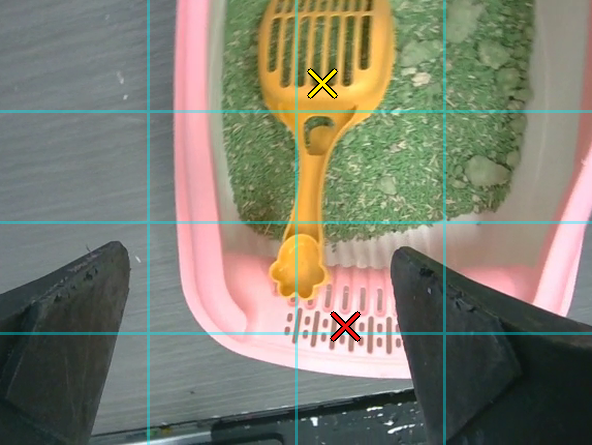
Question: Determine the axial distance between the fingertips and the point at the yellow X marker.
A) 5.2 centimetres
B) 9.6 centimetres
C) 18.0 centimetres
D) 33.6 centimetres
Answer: C)

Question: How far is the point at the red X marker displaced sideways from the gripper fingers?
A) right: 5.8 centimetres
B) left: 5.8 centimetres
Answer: A)

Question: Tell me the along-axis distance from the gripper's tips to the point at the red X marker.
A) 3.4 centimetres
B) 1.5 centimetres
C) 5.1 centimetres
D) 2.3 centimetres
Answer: C)

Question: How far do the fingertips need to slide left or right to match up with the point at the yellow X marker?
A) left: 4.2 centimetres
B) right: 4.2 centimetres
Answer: B)

